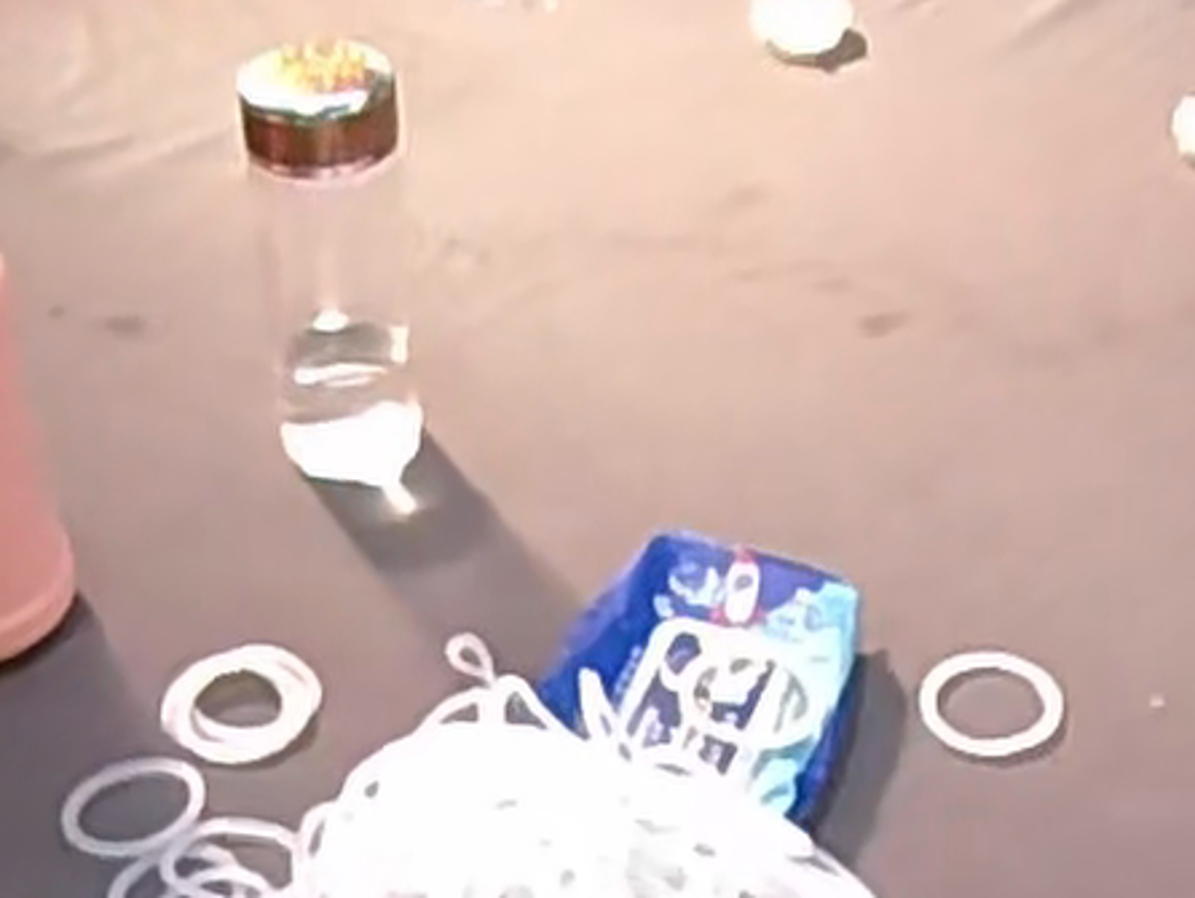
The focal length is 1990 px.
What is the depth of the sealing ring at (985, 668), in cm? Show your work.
Edges: (916, 706), (1066, 706)
Physical span ≈ 6.3 cm
Span in the image = 1066 − 916 = 150 px
Depth = focal length × physical span / span in the image = 1990 × 6.3 / 150 = 83.6 cm
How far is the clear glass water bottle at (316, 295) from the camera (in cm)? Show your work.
Edges: (310, 41), (361, 487)
Physical span ≈ 21.0 cm
Span in the image = √((361 − 310)² + (487 − 41)²) = 449 px
Depth = focal length × physical span / span in the image = 1990 × 21.0 / 449 = 93.1 cm
